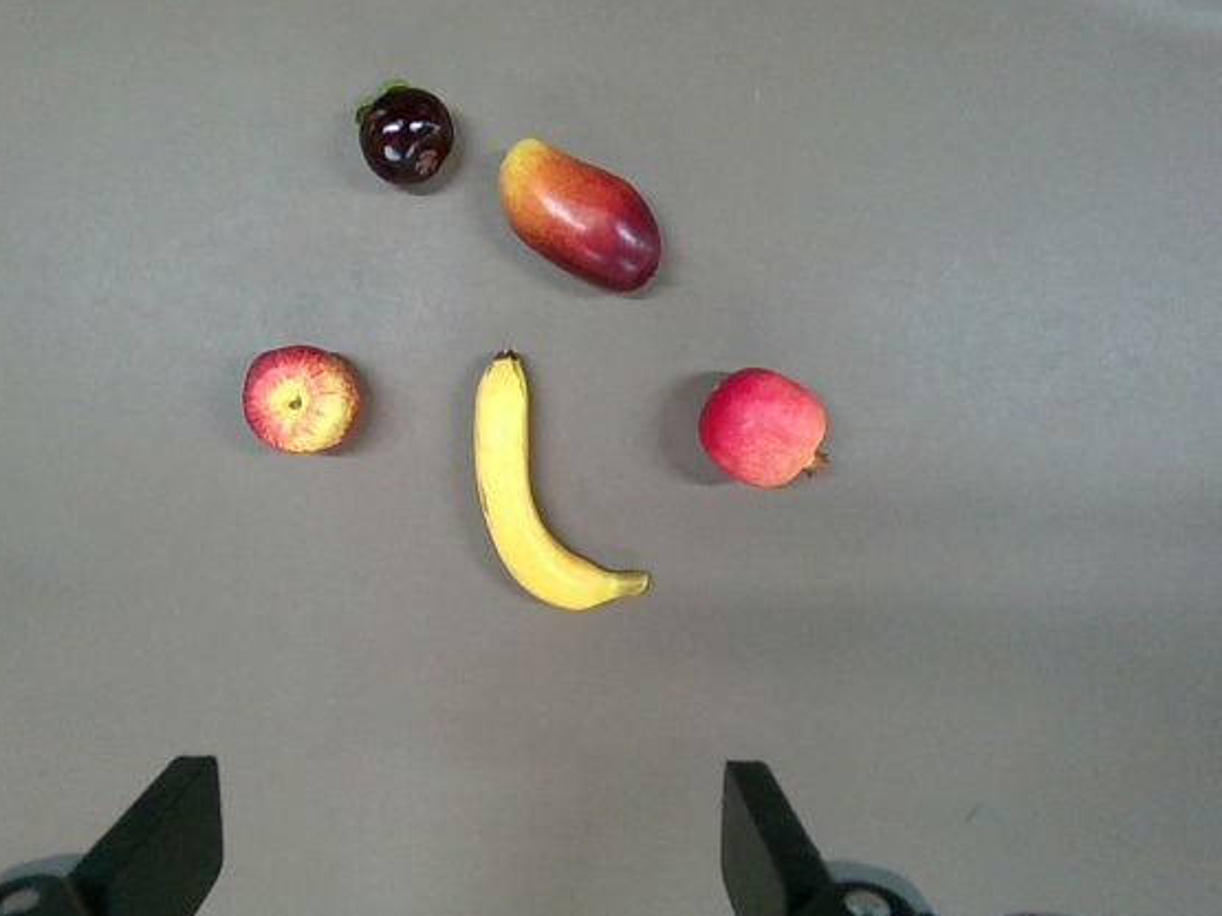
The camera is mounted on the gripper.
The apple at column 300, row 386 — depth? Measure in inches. 21.3 inches
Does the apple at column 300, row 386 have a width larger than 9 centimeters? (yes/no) No
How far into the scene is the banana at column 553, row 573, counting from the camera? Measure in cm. 58.1 centimeters
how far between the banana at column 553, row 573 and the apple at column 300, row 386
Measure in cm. 20.7 centimeters
